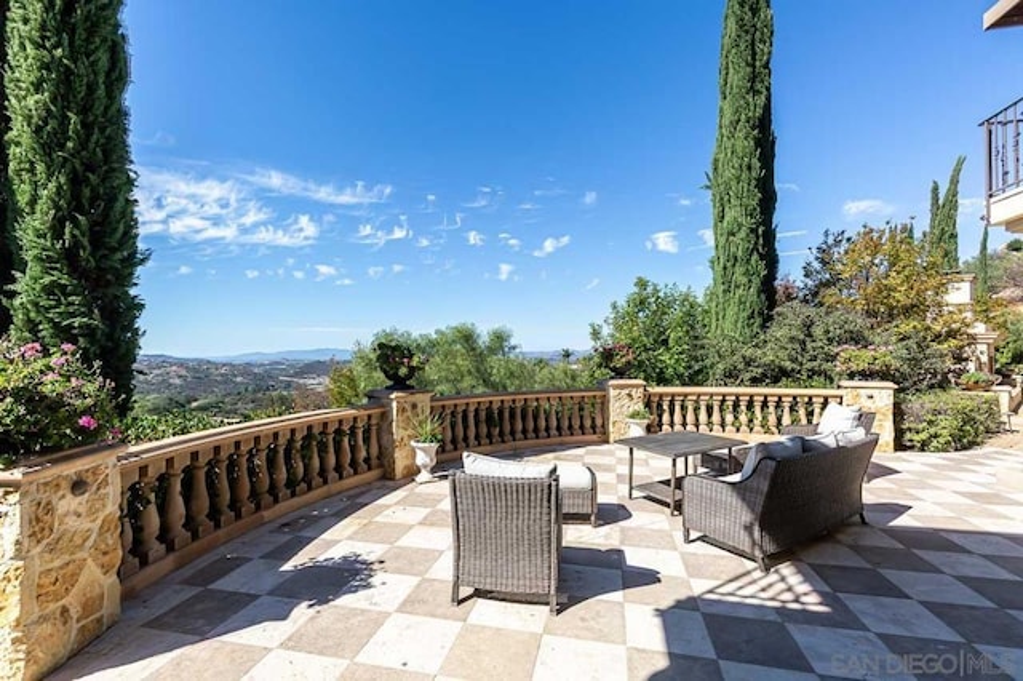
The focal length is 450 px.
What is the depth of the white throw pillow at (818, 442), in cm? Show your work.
Endpoints: (803, 444), (837, 441)
Real size ≈ 27.8 cm
Apparent size = √((837 − 803)² + (444 − 441)²) = 34 px
Distance from the camera = focal length × real size / apparent size = 450 × 27.8 / 34 = 367.9 cm
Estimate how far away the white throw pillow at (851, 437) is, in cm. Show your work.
Endpoints: (836, 441), (866, 432)
Real size ≈ 27.0 cm
Apparent size = √((866 − 836)² + (441 − 432)²) = 31 px
Distance from the camera = focal length × real size / apparent size = 450 × 27.0 / 31 = 391.9 cm
